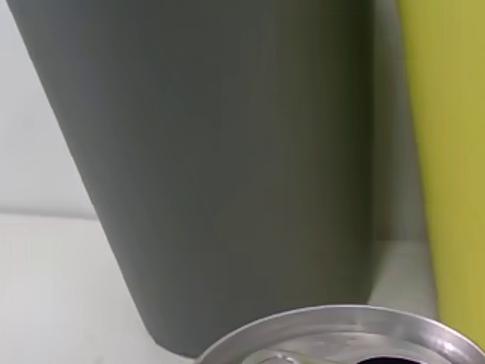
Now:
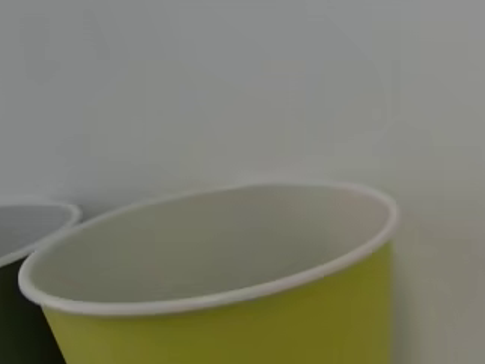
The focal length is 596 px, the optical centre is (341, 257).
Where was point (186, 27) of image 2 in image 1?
out of view
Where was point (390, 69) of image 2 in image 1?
out of view
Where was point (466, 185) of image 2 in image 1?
out of view
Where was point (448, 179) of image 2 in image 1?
out of view
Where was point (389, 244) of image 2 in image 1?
out of view
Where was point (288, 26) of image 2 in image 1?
out of view
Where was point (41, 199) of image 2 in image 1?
out of view
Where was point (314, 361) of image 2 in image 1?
out of view
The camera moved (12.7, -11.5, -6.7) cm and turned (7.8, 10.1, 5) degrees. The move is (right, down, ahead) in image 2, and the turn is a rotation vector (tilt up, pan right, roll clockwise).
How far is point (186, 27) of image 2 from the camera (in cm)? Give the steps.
Same point in image 1: out of view, so can't triangulate
Depth: about 40.7 cm
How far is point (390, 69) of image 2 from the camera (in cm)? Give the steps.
Same point in image 1: out of view, so can't triangulate
Depth: about 39.5 cm
